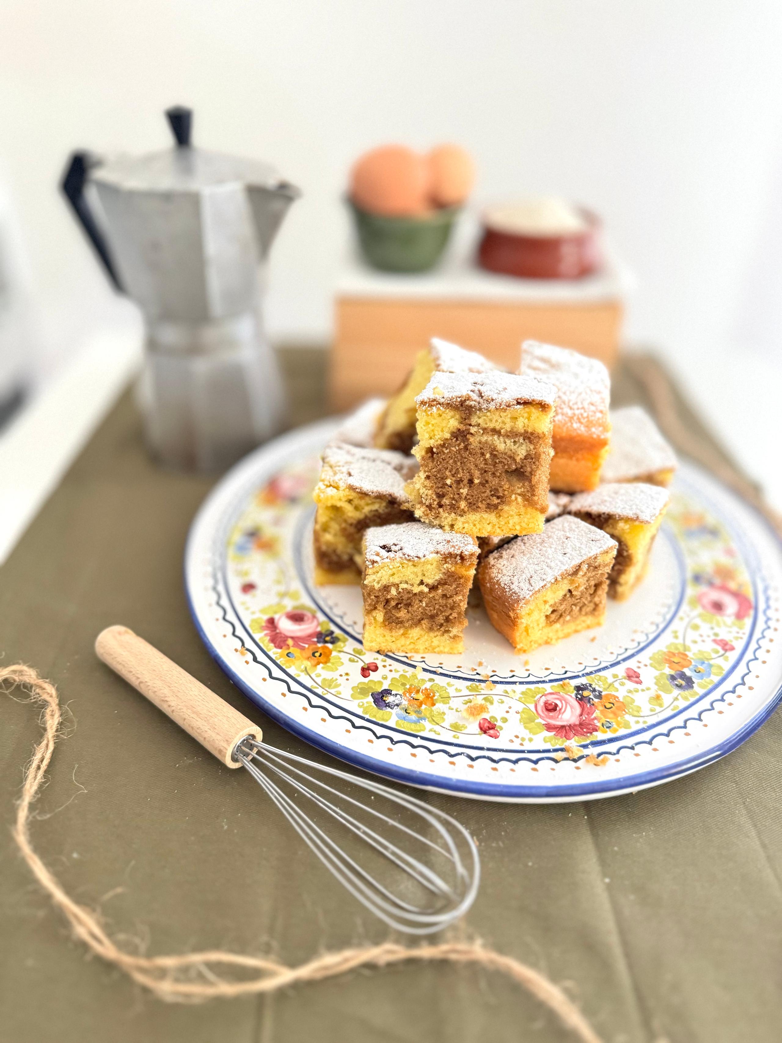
the square cake slice at x=483, y=453 camera depth:
19 inches
the red ceramic bowl at x=541, y=252 camera depth:
27 inches
the green ceramic bowl at x=403, y=238 camera depth:
26 inches
the aluminum moka pot at x=193, y=288 camera depth:
23 inches
the wire whisk at x=333, y=820 camera depth:
17 inches
